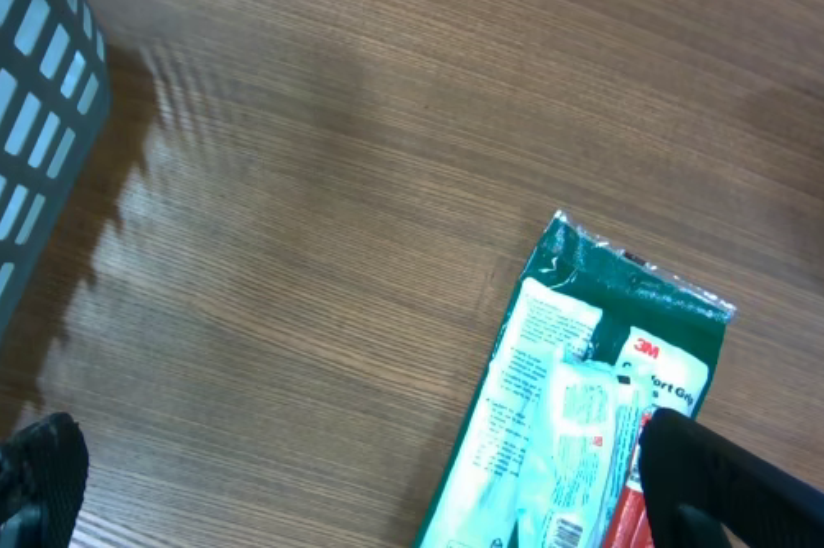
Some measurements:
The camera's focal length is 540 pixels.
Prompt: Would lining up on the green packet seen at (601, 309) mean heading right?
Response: yes

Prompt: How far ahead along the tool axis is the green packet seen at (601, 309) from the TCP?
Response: 206 mm

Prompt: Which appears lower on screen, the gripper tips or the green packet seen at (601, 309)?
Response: the gripper tips

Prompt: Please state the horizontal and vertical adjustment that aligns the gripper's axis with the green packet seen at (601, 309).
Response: right by 145 mm / down by 101 mm

